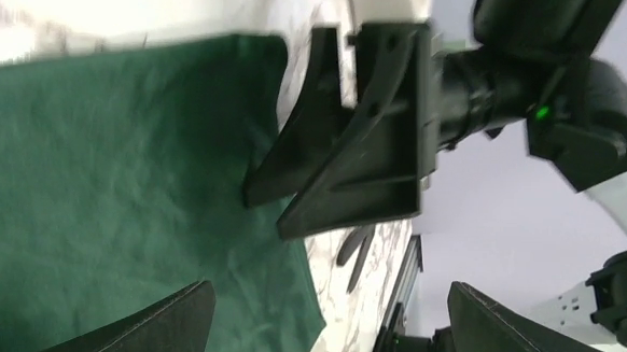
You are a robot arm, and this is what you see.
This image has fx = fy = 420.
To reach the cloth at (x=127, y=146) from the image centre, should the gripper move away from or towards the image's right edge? away from
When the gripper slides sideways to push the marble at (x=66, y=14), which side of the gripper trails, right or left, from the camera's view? right
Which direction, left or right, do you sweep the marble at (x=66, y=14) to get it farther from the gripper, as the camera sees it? left
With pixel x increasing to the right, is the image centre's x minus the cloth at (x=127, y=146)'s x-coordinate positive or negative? positive
